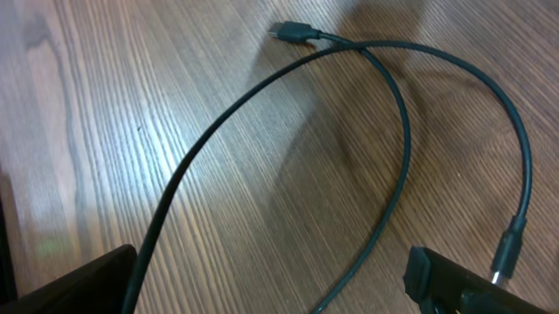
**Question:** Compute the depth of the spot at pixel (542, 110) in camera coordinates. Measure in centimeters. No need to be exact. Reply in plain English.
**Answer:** Around 17 centimeters.

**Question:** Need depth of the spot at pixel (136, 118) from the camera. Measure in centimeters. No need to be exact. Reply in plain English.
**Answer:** I'd say 27 centimeters.

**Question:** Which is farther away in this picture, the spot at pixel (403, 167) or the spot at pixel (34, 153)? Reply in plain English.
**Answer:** The spot at pixel (34, 153) is deeper.

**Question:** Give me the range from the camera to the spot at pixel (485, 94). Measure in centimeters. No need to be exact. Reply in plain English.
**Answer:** The spot at pixel (485, 94) sits about 18 centimeters away.

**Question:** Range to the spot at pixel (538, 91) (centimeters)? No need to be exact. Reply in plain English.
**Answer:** Estimated at 17 centimeters.

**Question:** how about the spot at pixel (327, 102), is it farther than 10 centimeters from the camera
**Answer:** Yes

